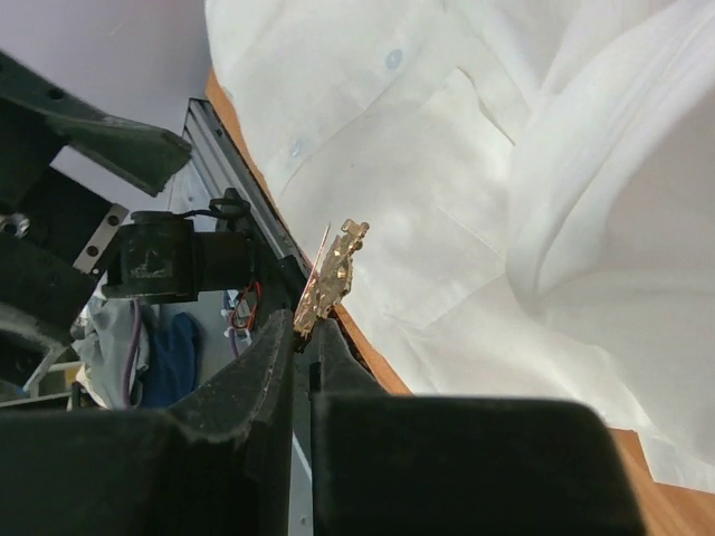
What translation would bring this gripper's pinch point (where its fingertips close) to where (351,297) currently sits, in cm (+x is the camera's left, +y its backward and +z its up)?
(-1.2, -13.7, 0.0)

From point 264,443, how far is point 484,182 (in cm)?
21.6

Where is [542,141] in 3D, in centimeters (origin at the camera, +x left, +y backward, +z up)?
(-5.6, -14.9, 3.9)

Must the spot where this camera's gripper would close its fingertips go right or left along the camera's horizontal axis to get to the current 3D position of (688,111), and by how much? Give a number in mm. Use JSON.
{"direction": "right", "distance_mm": 83}

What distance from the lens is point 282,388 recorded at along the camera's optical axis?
9.1 cm

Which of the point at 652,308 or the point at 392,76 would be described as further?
the point at 392,76

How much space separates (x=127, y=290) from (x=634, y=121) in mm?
410

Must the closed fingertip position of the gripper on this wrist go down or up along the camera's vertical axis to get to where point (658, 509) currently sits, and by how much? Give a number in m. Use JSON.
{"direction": "down", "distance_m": 0.087}

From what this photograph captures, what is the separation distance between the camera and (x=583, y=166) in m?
0.128

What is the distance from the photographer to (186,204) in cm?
69.7

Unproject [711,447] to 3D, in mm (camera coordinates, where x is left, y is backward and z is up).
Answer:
(-112, -160, -57)

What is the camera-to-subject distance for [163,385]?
72.8 centimetres

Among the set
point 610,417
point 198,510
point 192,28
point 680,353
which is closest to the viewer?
point 198,510

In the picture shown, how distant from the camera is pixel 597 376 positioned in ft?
0.694

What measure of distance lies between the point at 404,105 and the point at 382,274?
4.02 inches

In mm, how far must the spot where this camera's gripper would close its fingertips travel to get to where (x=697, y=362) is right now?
118

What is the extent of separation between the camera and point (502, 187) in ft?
0.806

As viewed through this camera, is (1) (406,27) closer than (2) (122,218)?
No

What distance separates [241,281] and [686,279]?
1.350 feet

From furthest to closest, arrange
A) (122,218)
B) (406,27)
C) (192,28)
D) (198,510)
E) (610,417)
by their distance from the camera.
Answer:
(192,28), (406,27), (122,218), (610,417), (198,510)

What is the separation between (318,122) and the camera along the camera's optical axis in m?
0.323

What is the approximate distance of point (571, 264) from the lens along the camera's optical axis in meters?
0.135

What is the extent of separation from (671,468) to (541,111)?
0.498 ft

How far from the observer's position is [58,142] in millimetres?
219

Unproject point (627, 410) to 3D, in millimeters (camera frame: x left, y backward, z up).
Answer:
(-110, -204, -58)

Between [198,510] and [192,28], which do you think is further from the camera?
[192,28]

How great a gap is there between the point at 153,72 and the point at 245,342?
15.49 inches
